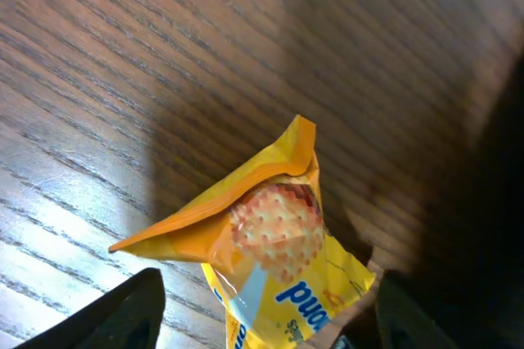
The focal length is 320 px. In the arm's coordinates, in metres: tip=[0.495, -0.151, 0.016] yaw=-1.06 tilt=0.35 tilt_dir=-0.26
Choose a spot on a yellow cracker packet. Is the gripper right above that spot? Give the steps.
Yellow cracker packet: at (286, 277)
Where the gripper would land: (265, 286)
Error right in the picture: about 0.002 m
Error up in the picture: about 0.010 m
Picture right, in the arm's axes = (cos(yaw), sin(yaw)) = (cos(-1.06), sin(-1.06)) = (0.489, -0.872)
Picture up, in the arm's axes = (-sin(yaw), cos(yaw)) = (0.872, 0.489)
Move = error right * picture right + error up * picture up = 0.002 * (0.489, -0.872) + 0.010 * (0.872, 0.489) = (0.010, 0.003) m
Goal = tip + move = (0.495, -0.151) + (0.010, 0.003) = (0.505, -0.148) m
Distance to move = sqrt(0.010^2 + 0.003^2) = 0.010 m
Lined up (within 0.02 m)? 0.010 < 0.02, so yes
